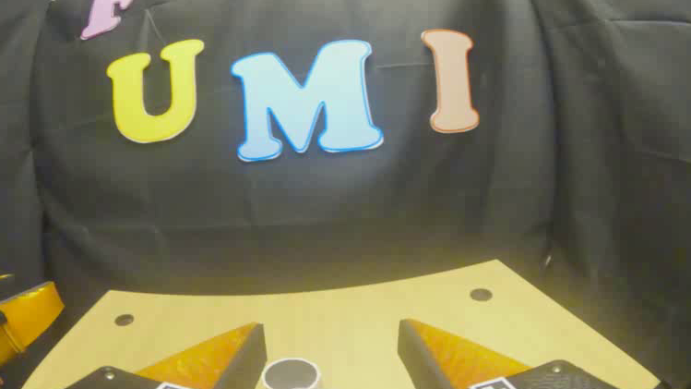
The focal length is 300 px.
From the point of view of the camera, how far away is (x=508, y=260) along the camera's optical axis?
30.97 inches

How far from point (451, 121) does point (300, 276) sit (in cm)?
59.9

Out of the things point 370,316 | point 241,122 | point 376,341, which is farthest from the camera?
point 241,122

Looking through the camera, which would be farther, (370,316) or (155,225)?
(155,225)

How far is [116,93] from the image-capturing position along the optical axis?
2.039 feet

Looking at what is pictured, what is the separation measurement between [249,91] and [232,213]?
0.35m

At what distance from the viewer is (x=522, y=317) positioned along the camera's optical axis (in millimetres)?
478

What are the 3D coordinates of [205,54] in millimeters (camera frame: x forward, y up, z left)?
(643, 422, 368)

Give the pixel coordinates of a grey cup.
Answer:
(294, 387)

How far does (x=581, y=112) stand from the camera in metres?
0.56

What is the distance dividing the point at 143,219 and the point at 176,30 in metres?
0.62

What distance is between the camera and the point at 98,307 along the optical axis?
51.8 centimetres

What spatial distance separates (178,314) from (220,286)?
0.18m

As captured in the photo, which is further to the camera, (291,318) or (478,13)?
(478,13)

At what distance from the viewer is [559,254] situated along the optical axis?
0.68m

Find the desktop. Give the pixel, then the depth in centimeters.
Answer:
(351, 329), 54.0 centimeters

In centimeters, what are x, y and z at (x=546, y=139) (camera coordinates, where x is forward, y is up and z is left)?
(68.3, 16.8, -56.6)

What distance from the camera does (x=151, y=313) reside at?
21.51 inches

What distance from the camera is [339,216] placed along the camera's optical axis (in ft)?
2.37
